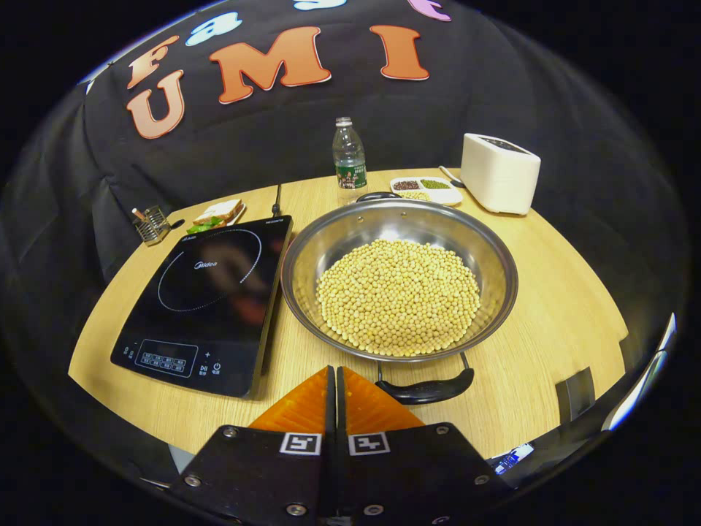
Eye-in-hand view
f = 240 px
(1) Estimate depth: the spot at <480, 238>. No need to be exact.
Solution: roughly 27 centimeters
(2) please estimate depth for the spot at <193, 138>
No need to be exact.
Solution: roughly 55 centimeters
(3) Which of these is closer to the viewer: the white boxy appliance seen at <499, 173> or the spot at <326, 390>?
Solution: the spot at <326, 390>
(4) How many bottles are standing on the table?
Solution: One bottle.
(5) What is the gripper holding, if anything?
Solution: The gripper isn't holding anything; its orange fingers are closed together with nothing visible between them.
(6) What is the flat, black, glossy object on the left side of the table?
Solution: It is a portable electric cooktop.
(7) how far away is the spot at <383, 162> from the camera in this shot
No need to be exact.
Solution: roughly 72 centimeters
